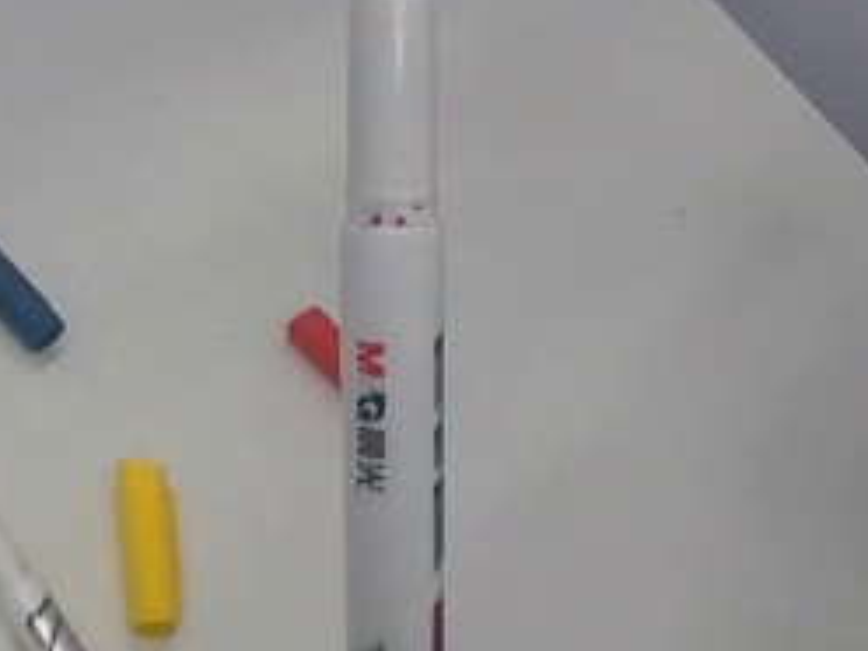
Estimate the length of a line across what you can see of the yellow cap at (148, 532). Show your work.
Actual size ≈ 4.3 cm
Edges: (142, 458), (157, 636)
Apparent size = √((157 - 142)² + (636 - 458)²) = 179 px
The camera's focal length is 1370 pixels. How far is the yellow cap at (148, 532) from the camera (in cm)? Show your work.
Depth = focal length × actual size / apparent size = 1370 × 4.3 / 179 = 32.9 cm
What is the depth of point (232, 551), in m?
0.34
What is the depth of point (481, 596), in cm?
37.1
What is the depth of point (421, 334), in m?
0.13
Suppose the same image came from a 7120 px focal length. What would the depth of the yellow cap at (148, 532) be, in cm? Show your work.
Depth = focal length × actual size / apparent size = 7120 × 4.3 / 179 = 171.0 cm
